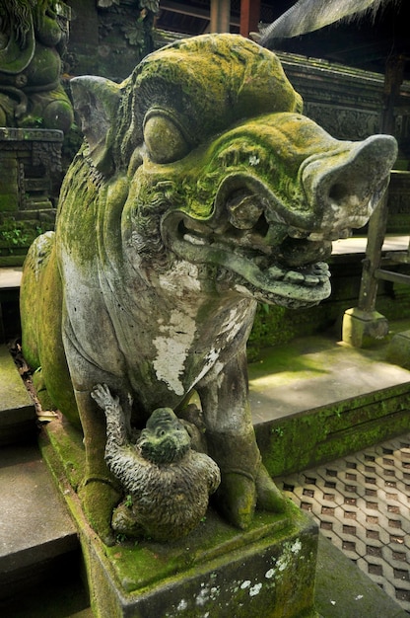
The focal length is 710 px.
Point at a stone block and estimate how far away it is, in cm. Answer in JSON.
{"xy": [364, 328], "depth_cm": 360.0}
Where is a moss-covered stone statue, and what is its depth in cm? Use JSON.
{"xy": [186, 248], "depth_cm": 126.6}
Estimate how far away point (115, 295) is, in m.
1.412
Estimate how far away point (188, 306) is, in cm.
136.1
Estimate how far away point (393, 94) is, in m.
3.780
